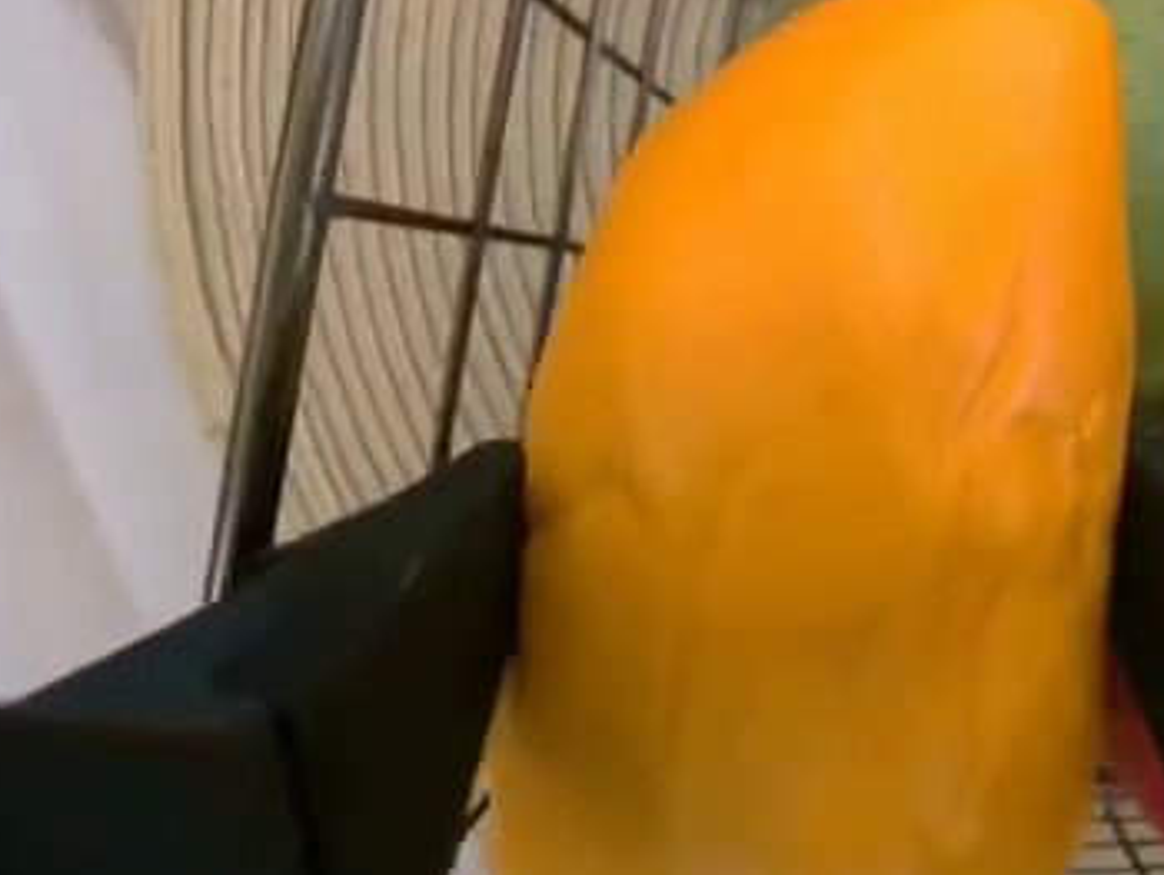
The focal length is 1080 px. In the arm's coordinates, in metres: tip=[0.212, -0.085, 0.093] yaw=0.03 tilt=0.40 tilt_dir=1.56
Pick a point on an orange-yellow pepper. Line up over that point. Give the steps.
Orange-yellow pepper: at (833, 420)
Where the gripper would land: (802, 483)
Error right in the image ≈ -0.001 m
Error up in the image ≈ 0.008 m
Image right, in the arm's axes = (cos(yaw), sin(yaw)) = (cos(0.03), sin(0.03)) = (1.000, 0.030)
Image up, in the arm's axes = (-sin(yaw), cos(yaw)) = (-0.030, 1.000)
Move = error right × image right + error up × image up = -0.001 × (1.000, 0.030) + 0.008 × (-0.030, 1.000) = (-0.001, 0.008) m
New position = tip + move = (0.212, -0.085) + (-0.001, 0.008) = (0.211, -0.077) m
Length of the move = √((-0.001)² + 0.008²) = 0.008 m
Lined up before the move (within 0.02 m)? 0.008 < 0.02, so yes
